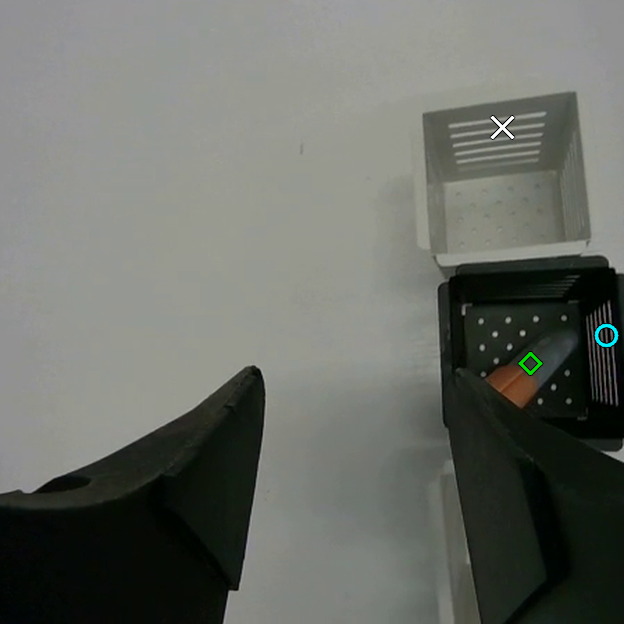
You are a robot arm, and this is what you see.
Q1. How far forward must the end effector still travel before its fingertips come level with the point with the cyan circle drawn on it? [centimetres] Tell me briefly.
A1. Something like 7.9 centimeters.

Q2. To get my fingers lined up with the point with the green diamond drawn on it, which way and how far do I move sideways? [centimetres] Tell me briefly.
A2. Looks like 9.0 centimeters to the right.

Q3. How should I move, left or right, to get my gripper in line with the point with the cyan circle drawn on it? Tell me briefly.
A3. I'm going with right.

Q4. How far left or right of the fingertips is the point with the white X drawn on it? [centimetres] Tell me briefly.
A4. That's 7.8 centimeters to the right.

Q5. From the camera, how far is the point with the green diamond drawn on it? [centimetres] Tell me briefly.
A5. Close to 28.6 centimeters.

